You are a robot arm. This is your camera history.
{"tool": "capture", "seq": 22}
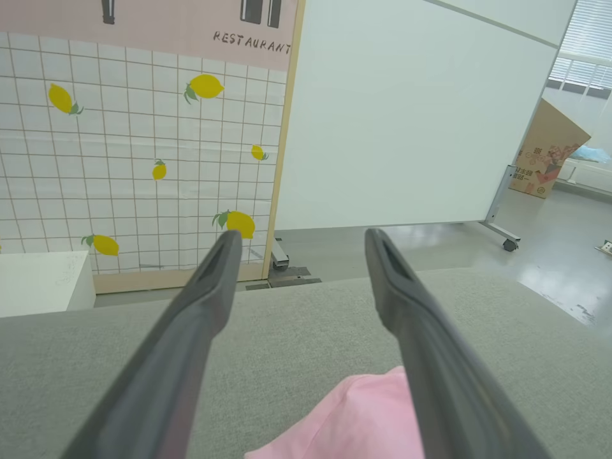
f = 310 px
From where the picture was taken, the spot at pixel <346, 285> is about 0.452 meters away.
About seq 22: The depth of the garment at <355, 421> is 0.209 meters.
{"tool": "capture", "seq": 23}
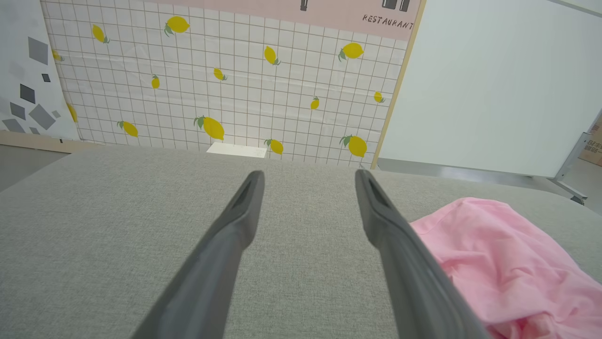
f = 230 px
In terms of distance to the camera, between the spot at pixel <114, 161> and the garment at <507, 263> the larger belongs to the spot at pixel <114, 161>.
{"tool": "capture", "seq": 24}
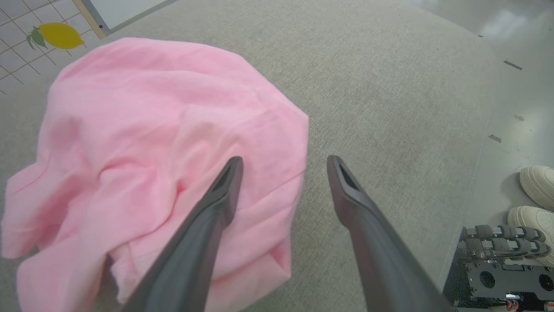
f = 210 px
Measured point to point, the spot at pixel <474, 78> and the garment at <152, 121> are 0.349 meters apart.
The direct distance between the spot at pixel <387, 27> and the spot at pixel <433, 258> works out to 0.302 meters.
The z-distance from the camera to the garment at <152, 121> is 0.127 meters.
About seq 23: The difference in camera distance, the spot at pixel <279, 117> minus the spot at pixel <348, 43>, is 0.119 meters.
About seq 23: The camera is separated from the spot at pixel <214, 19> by 0.720 meters.
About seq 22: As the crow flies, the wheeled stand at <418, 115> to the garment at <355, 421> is 1.076 meters.
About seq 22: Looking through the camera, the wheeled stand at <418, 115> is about 1.076 meters away.
